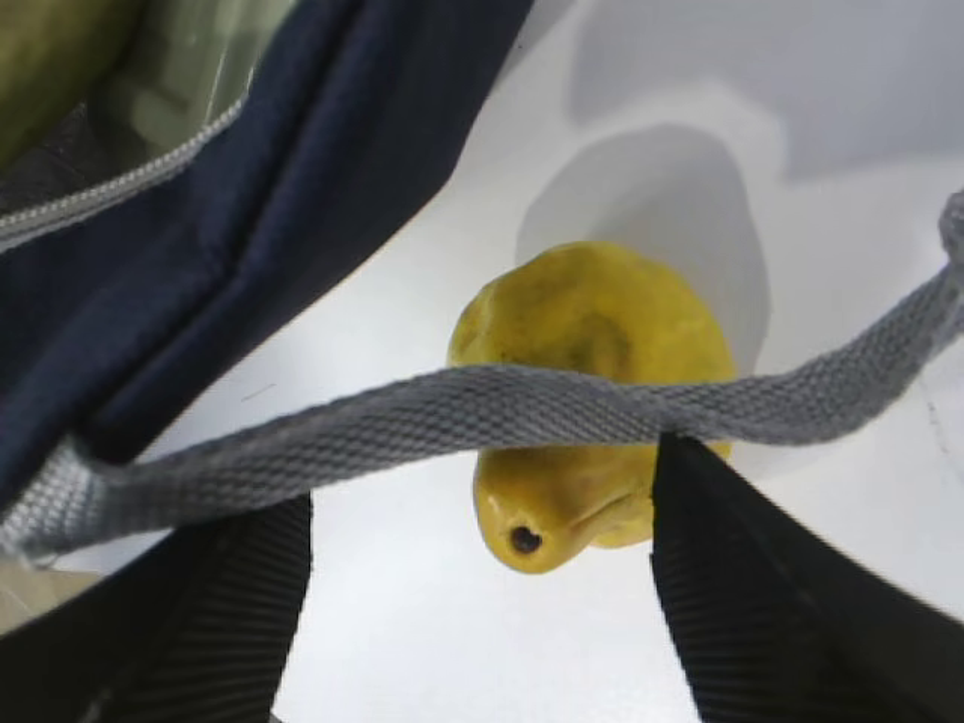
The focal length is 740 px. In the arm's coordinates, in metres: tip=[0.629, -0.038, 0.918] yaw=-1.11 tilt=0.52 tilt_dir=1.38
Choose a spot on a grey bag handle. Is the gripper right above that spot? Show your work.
Grey bag handle: pixel (497, 414)
Where the gripper would land: (513, 462)
Offset right in the picture ≈ 0.008 m, ignoring height (the point only appears left of the landing spot because of the viewpoint)
Offset up in the picture ≈ 0.015 m
Picture right, in the arm's axes = (cos(yaw), sin(yaw)) = (cos(-1.11), sin(-1.11)) = (0.445, -0.896)
Picture up, in the arm's axes = (-sin(yaw), cos(yaw)) = (0.896, 0.445)
Move = offset right · picture right + offset up · picture up = 0.008 · (0.445, -0.896) + 0.015 · (0.896, 0.445) = (0.017, 0.000) m
Target = tip + move = (0.629, -0.038) + (0.017, 0.000) = (0.646, -0.038) m
Length of the move = √(0.017² + 0.000²) = 0.017 m
Lined up (within 0.02 m)? 0.017 < 0.02, so yes
